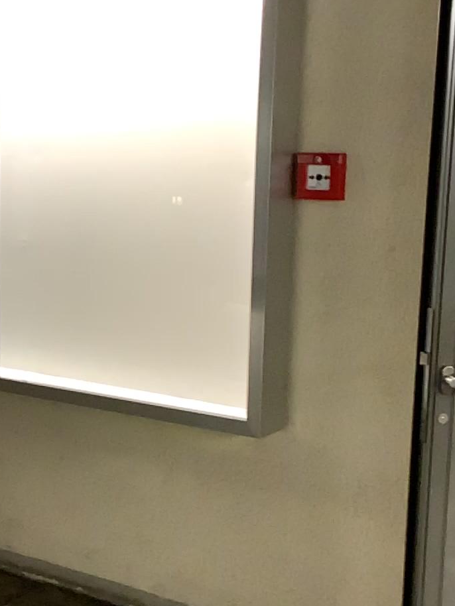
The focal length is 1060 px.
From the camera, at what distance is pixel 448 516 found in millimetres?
2907

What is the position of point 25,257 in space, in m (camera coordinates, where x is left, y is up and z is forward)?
(0.70, 0.16, 3.65)

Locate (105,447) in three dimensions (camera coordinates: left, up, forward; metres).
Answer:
(0.42, -0.49, 3.61)

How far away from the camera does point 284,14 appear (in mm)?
3043

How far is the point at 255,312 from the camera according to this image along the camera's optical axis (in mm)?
3173

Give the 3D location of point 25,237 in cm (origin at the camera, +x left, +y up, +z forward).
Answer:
(70, 23, 364)

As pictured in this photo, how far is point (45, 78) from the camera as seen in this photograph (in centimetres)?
352

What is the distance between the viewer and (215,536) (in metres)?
3.41

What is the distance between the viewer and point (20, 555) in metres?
3.83

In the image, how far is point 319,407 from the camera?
318cm

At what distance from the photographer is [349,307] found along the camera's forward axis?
10.1 ft

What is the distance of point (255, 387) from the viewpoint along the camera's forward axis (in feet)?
10.5
